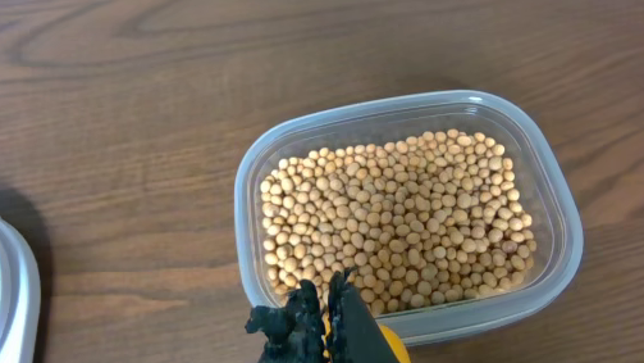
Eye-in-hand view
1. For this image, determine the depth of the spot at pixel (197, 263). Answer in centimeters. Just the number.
27.4
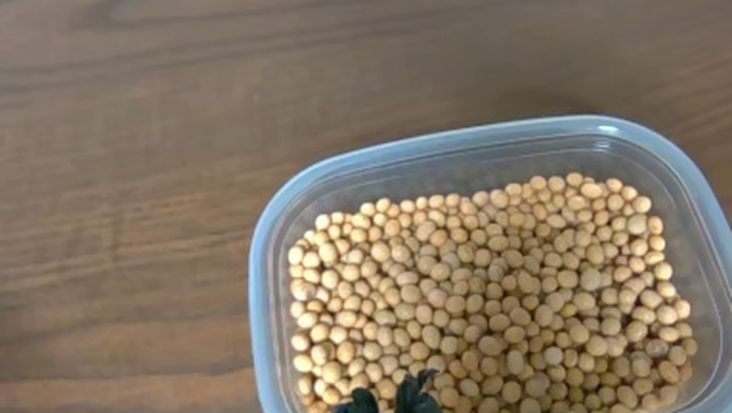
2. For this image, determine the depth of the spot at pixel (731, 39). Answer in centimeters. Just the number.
32.4
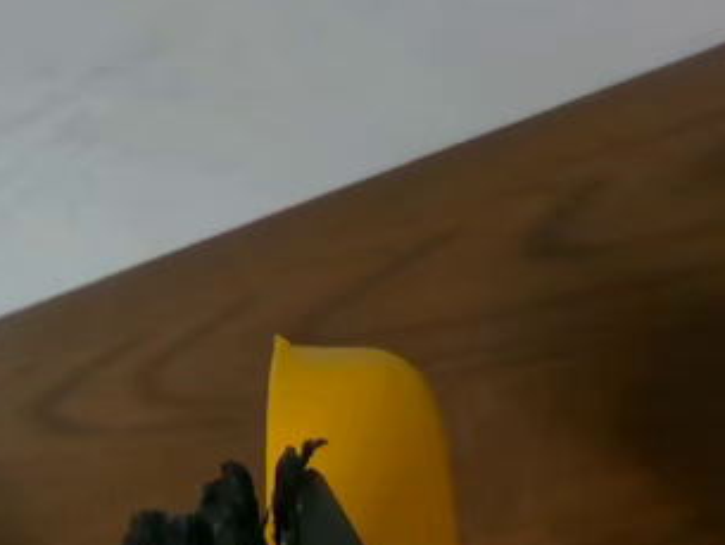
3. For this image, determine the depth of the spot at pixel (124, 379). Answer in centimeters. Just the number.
47.7
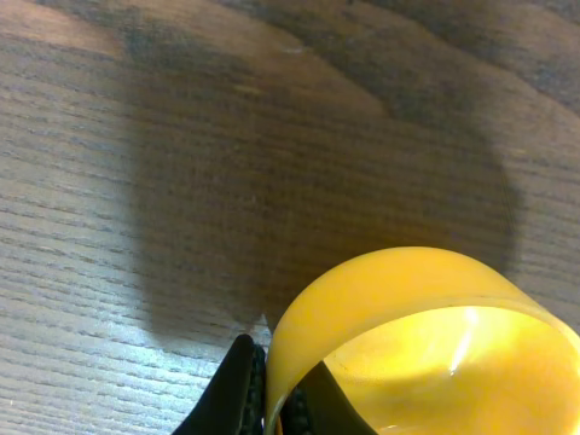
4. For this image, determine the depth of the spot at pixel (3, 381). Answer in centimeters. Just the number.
10.5
